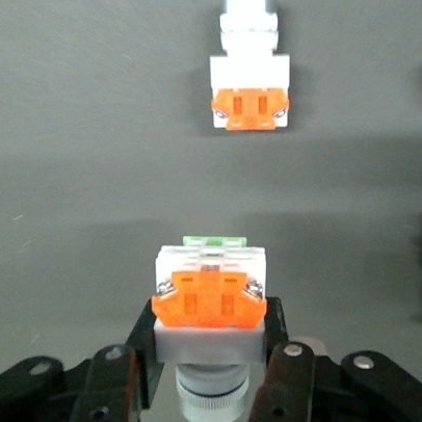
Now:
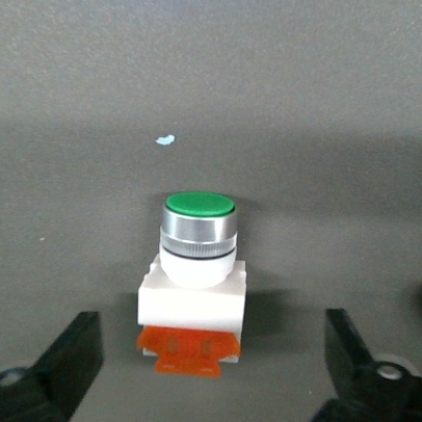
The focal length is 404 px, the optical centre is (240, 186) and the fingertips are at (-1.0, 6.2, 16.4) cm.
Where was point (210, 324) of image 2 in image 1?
[264, 83]
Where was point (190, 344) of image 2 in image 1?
[251, 102]
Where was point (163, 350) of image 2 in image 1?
[231, 110]
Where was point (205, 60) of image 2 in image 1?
out of view
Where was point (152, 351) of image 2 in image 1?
[223, 112]
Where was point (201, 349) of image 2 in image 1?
[259, 106]
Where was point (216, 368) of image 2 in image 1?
[272, 121]
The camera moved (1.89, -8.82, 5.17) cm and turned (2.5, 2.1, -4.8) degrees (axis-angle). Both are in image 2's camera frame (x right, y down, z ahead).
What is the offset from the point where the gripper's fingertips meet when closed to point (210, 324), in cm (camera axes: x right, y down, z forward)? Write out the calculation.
In image 1: (264, 83)
Lens distortion: small
Corrected for the turn = (264, 83) rotated by (-2.5, -2.1, 4.8) degrees = (257, 103)
Parallax in y = 103 - 324 = -221 px
Pixels from centre = 103 - 186 = -83 px
Depth = (focal length * move down - pixels from centre * move ahead) / parallax = (404 * (-8.82) - (-83) * 5.17) / (-221) = (-3563.28 - (-429.11)) / (-221) = -3134.17 / (-221) = 14.2 cm
Right of the camera = (x - centre x) * depth / focal length = (210 - 240) * 14.2 / 404 = -1.1 cm
Down from the camera = (y - centre y) * depth / focal length = (324 - 186) * 14.2 / 404 = 4.9 cm
From the fingertips = (right, down, depth) - fingertips = (-1.1, 4.9, 14.2) - (-1.0, 6.2, 16.4) = (-0.1, -1.3, -2.2) cm
Between the fingers? maybe
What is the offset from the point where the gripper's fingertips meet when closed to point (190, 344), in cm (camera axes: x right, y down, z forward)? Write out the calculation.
In image 1: (251, 102)
Lens distortion: small
Corrected for the turn = (251, 102) rotated by (-2.5, -2.1, 4.8) degrees = (242, 121)
Parallax in y = 121 - 344 = -223 px
Pixels from centre = 121 - 186 = -65 px
Depth = (focal length * move down - pixels from centre * move ahead) / parallax = (404 * (-8.82) - (-65) * 5.17) / (-223) = (-3563.28 - (-336.05)) / (-223) = -3227.23 / (-223) = 14.5 cm
Right of the camera = (x - centre x) * depth / focal length = (190 - 240) * 14.5 / 404 = -1.8 cm
Down from the camera = (y - centre y) * depth / focal length = (344 - 186) * 14.5 / 404 = 5.7 cm
From the fingertips = (right, down, depth) - fingertips = (-1.8, 5.7, 14.5) - (-1.0, 6.2, 16.4) = (-0.8, -0.5, -1.9) cm
Between the fingers? yes
